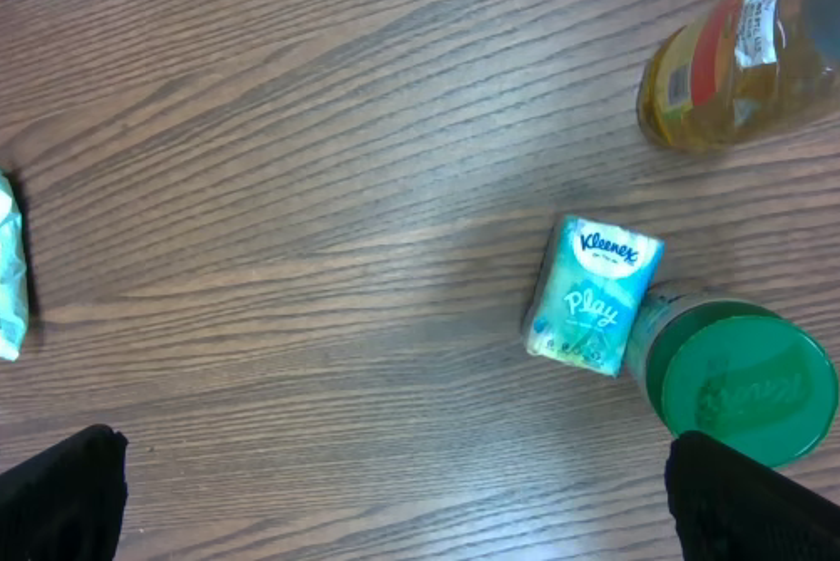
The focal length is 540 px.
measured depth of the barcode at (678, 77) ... 22.5cm
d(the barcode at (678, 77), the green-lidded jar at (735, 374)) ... 12.3cm
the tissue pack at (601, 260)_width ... 4.9cm
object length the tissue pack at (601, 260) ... 7.3cm
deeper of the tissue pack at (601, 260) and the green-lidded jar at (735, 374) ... the tissue pack
